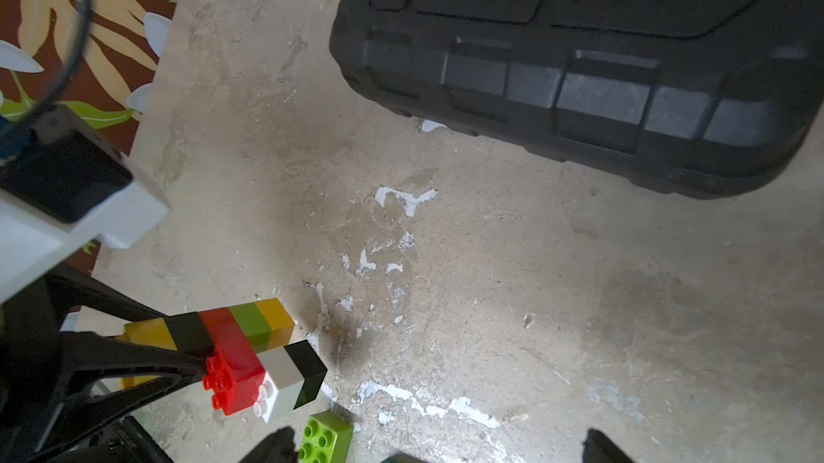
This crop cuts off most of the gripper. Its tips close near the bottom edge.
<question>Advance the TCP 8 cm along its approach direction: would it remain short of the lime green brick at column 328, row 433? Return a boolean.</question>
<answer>True</answer>
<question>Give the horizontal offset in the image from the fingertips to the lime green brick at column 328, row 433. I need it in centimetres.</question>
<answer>Left 8.0 cm.</answer>
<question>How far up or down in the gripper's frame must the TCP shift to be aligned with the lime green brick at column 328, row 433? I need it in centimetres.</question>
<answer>Down 13.2 cm.</answer>
